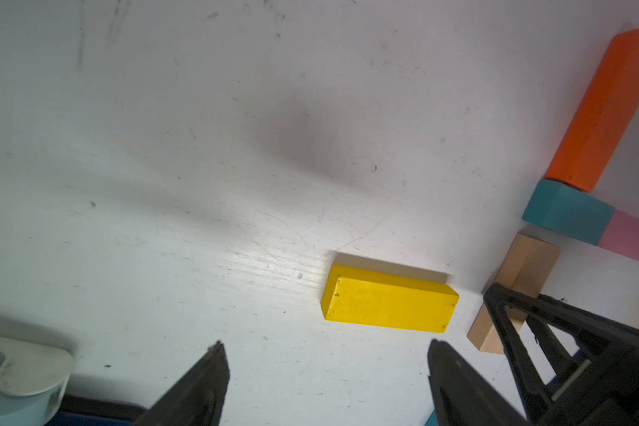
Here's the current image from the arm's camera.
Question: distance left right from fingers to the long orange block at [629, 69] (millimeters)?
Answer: 178 mm to the right.

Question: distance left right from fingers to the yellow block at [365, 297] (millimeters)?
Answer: 19 mm to the right.

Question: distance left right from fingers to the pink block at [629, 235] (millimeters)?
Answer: 228 mm to the right.

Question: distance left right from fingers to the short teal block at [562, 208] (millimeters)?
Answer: 154 mm to the right.

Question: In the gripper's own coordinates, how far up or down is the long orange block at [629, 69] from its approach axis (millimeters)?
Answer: 92 mm up.

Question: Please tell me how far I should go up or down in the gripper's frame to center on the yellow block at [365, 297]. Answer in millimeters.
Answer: 27 mm down.

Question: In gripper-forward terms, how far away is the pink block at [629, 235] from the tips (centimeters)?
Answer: 10.3 cm.

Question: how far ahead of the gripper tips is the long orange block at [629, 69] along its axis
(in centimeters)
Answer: 10.8 cm.

